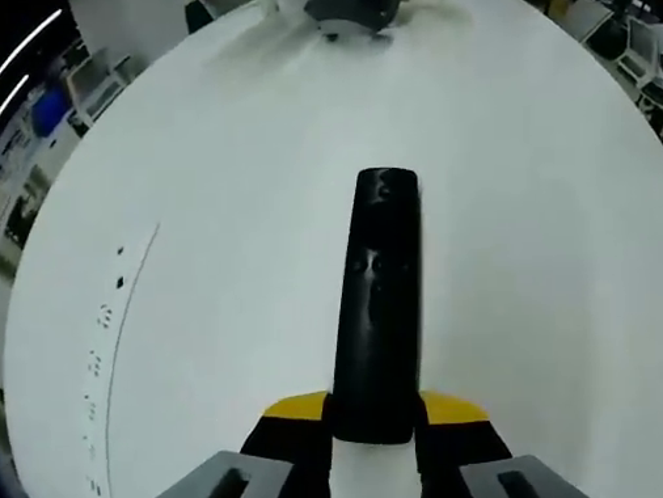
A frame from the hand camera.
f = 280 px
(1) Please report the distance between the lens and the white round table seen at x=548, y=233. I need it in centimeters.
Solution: 14.1 centimetres
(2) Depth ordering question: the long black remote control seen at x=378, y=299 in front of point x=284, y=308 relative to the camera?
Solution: Yes
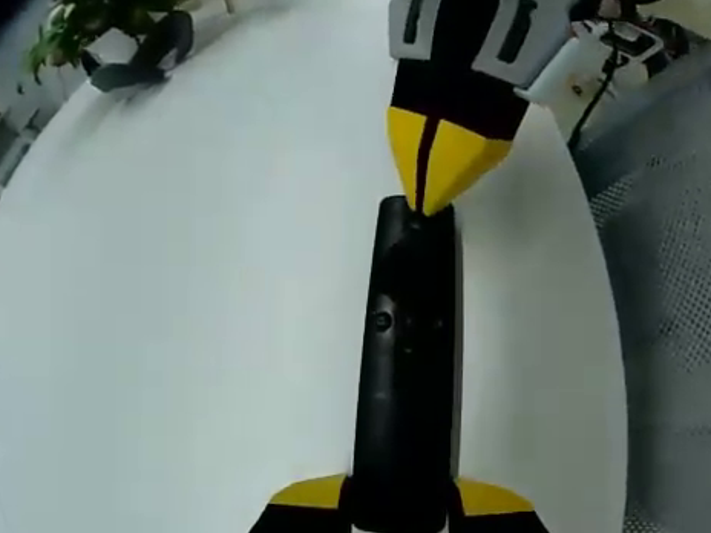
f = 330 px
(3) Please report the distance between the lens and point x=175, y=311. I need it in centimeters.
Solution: 16.4 centimetres
